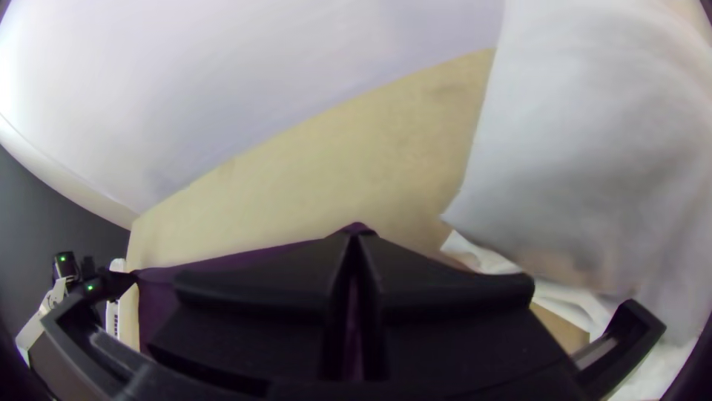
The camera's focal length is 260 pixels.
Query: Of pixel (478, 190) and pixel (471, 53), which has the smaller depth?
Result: pixel (478, 190)
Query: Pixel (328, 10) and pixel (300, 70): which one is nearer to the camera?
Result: pixel (328, 10)
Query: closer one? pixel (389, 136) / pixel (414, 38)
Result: pixel (389, 136)
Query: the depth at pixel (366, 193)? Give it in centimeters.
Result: 20.6 cm
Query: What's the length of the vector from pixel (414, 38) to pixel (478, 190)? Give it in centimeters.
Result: 30.9 cm
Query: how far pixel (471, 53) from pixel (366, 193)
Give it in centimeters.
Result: 17.5 cm
